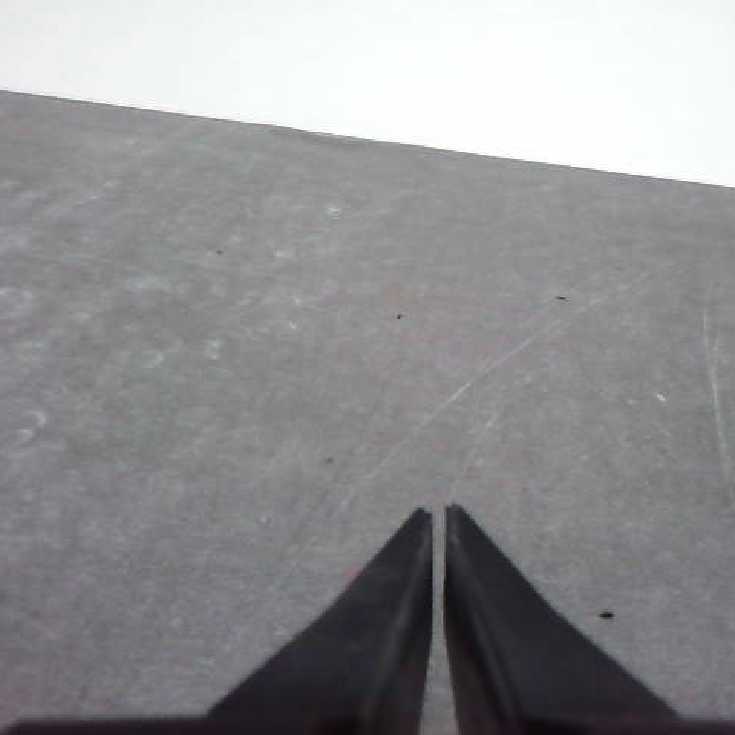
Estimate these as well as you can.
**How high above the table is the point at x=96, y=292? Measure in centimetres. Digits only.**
0.0

